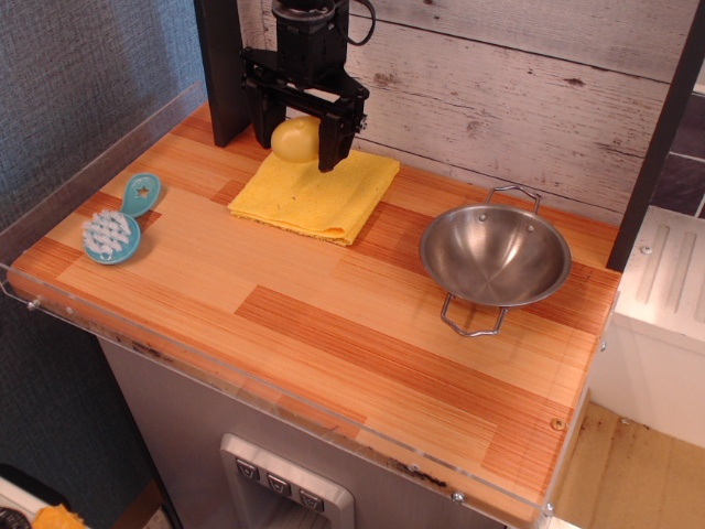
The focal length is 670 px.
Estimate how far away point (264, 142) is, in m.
0.50
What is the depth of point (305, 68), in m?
0.44
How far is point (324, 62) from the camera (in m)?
0.45
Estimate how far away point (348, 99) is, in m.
0.46
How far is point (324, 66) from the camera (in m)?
0.45
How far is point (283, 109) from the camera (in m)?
0.50
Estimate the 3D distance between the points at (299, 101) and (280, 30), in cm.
5.2
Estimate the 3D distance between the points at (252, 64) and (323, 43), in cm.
6.5
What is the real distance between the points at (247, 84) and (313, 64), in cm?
6.1
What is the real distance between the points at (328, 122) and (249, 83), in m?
0.07
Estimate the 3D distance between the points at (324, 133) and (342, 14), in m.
0.08
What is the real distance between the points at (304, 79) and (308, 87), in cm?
0.6
